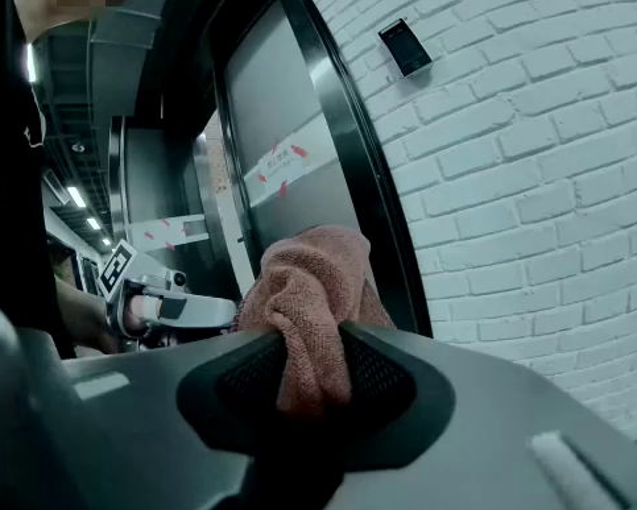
Is it the case that the pinkish-brown cloth at (311, 286) lies farther from the camera than pixel (191, 193)? -> no
Is it the case that pixel (491, 301) lies farther from the camera than pixel (218, 258)? -> no
Is it the case that pixel (226, 315) lies farther from the camera than pixel (259, 87)? -> no
Is it the case that pixel (173, 323) lies farther from the camera than pixel (467, 341)? -> no
How far does pixel (467, 341) sit from the pinkish-brown cloth at (311, 286)? -> about 51.3 centimeters
Measure the straight-line distance from pixel (259, 87) to pixel (173, 323). -> about 120.7 centimeters
